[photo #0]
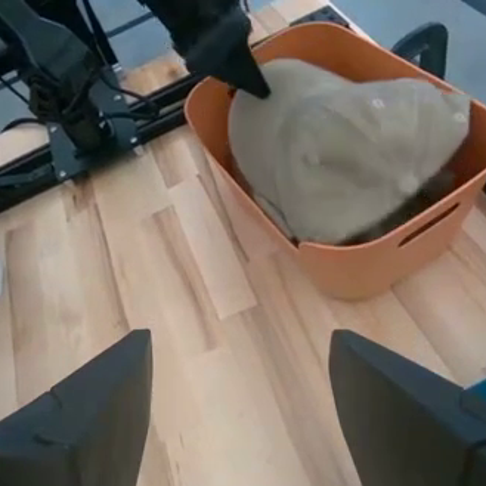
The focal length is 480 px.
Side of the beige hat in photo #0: right.
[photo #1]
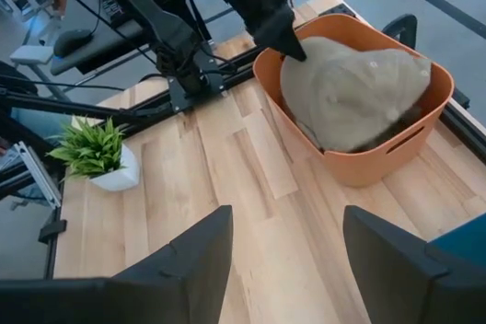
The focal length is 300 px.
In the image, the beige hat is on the right.
